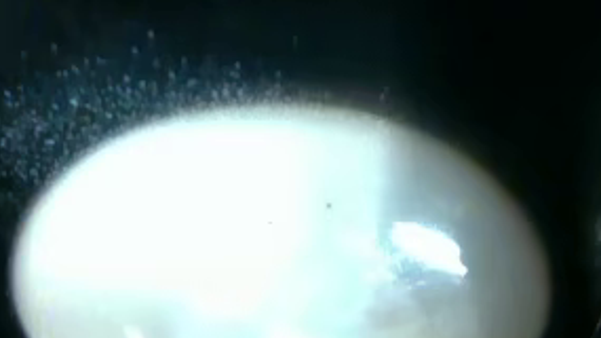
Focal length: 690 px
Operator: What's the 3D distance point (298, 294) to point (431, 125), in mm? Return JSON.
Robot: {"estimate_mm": 23}
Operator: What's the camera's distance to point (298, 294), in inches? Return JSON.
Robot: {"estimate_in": 2.9}
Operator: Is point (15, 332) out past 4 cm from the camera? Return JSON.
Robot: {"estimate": true}
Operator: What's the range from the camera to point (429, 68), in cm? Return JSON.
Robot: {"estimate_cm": 6.2}
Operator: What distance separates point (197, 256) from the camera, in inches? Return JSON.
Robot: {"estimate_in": 2.8}
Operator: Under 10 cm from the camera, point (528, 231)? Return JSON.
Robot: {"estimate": true}
